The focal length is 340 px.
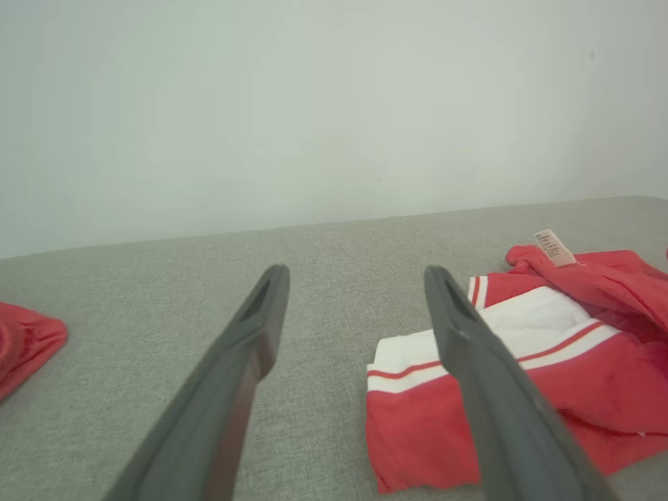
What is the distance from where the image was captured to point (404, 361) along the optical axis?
0.189m

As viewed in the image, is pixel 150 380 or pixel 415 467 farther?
pixel 150 380

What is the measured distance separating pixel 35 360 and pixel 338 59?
502 millimetres

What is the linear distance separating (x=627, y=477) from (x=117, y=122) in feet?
2.100

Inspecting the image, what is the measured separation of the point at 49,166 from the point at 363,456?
0.576 meters

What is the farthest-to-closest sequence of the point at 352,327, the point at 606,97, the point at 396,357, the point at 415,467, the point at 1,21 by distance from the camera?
1. the point at 606,97
2. the point at 1,21
3. the point at 352,327
4. the point at 396,357
5. the point at 415,467

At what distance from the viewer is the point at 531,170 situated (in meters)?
0.661

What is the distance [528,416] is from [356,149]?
54.9 centimetres

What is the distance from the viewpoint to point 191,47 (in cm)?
45.8

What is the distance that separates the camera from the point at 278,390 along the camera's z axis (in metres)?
0.205

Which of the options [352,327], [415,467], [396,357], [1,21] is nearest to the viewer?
[415,467]

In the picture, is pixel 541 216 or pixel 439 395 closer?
pixel 439 395

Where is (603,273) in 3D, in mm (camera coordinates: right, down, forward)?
(178, 15, 210)

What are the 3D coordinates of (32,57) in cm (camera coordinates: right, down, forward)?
(-38.6, -24.8, 42.4)

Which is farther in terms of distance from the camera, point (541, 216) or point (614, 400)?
point (541, 216)

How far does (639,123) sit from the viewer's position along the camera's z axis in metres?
0.662

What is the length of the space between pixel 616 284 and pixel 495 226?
22.2 centimetres

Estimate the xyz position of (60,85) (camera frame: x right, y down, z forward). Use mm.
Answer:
(-362, -220, 444)

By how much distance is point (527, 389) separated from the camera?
0.210ft

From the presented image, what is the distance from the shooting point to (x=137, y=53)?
448 mm

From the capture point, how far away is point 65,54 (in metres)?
0.431

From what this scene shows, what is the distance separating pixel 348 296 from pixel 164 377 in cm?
14.7

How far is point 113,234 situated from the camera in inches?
21.55
